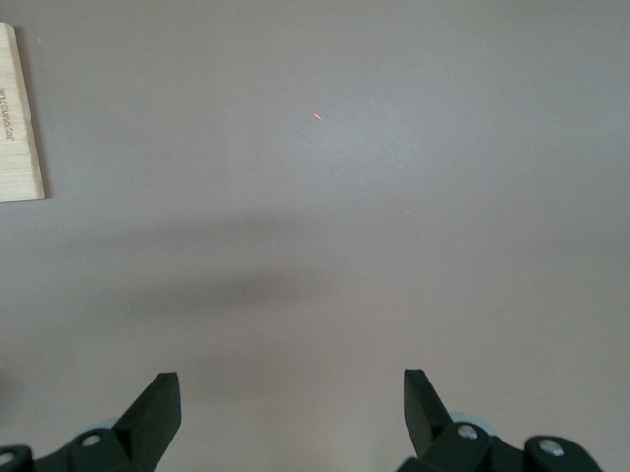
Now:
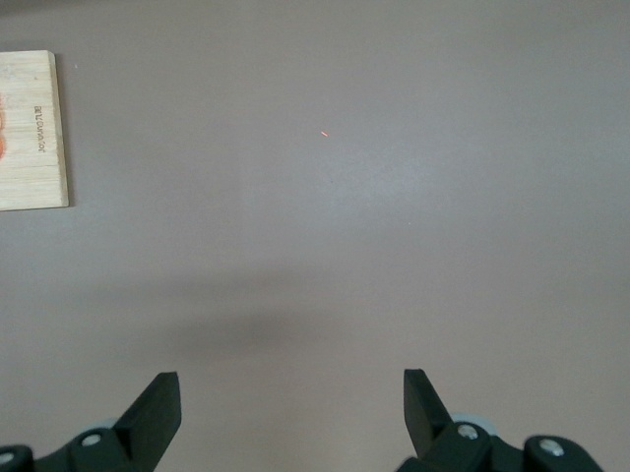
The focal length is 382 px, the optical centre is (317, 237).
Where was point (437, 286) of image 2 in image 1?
[435, 274]
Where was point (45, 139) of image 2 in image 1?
[12, 125]
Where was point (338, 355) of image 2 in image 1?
[334, 344]
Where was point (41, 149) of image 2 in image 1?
[9, 137]
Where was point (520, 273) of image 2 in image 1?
[520, 260]
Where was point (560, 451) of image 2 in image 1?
on the gripper
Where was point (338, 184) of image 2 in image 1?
[332, 170]
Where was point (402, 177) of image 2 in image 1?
[400, 161]
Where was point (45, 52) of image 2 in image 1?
[2, 25]
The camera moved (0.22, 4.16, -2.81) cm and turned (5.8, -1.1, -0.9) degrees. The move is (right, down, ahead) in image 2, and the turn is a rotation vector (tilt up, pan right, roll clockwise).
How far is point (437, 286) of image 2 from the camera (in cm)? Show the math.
Match in image 1: (435, 274)
Lens distortion: small
Corrected for the turn = (435, 274) rotated by (-5.8, 1.1, 0.9) degrees = (444, 316)
Parallax in y = 316 - 286 = 30 px
Pixels from centre = 316 - 237 = 79 px
Depth = (focal length × move down - pixels from centre × move ahead) / parallax = (382 × 4.16 - 79 × (-2.81)) / 30 = (1589.12 - (-221.99)) / 30 = 1811.11 / 30 = 60.4 cm
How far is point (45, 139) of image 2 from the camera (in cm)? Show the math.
Match in image 1: (12, 125)
Lens distortion: small
Corrected for the turn = (12, 125) rotated by (-5.8, 1.1, 0.9) degrees = (32, 163)
Parallax in y = 163 - 139 = 24 px
Pixels from centre = 163 - 237 = -74 px
Depth = (focal length × move down - pixels from centre × move ahead) / parallax = (382 × 4.16 - (-74) × (-2.81)) / 24 = (1589.12 - 207.94) / 24 = 1381.18 / 24 = 57.5 cm
